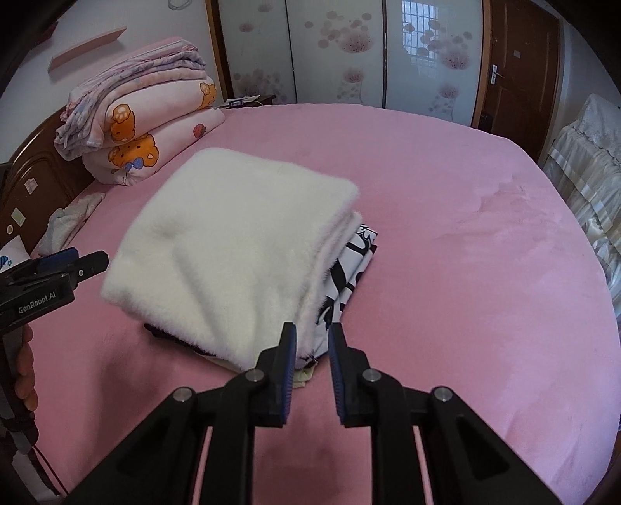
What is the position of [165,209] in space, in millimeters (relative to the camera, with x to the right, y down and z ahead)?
(-178, -72, 246)

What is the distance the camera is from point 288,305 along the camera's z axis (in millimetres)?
198

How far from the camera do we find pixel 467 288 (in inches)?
11.99

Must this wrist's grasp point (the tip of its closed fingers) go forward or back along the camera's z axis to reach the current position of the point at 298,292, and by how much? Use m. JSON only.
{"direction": "forward", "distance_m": 0.075}

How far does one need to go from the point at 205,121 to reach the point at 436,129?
1.003 metres

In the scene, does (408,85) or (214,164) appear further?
(408,85)

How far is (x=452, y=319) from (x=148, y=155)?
3.277 feet

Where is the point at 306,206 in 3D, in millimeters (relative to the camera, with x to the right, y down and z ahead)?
(-5, -69, 262)

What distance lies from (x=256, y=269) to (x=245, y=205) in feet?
0.300

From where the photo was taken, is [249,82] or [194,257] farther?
[249,82]

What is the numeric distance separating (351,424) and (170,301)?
197 mm

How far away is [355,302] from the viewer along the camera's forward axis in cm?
31.6

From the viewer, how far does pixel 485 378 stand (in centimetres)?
21.2

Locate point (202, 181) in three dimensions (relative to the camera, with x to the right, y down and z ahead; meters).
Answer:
(-0.147, -0.117, 0.283)

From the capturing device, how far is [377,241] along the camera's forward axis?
381mm

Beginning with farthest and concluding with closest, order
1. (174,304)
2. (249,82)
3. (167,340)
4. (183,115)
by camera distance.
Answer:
(249,82), (183,115), (167,340), (174,304)

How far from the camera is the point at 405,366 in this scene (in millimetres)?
251

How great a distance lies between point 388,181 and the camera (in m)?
0.493

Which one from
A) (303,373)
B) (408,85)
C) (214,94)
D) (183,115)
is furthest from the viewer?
(408,85)

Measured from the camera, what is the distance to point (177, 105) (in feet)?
2.200

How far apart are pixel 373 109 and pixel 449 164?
1.856 ft

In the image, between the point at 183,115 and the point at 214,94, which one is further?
the point at 214,94

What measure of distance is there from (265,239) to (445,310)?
0.838 feet

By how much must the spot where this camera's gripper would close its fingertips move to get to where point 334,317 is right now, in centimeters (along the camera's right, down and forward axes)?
(2.4, 1.6, 11.5)

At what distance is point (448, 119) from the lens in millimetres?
1271

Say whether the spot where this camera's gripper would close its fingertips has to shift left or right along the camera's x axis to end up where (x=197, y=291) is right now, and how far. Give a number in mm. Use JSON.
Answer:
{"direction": "left", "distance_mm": 107}

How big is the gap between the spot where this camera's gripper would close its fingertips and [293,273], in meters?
0.091
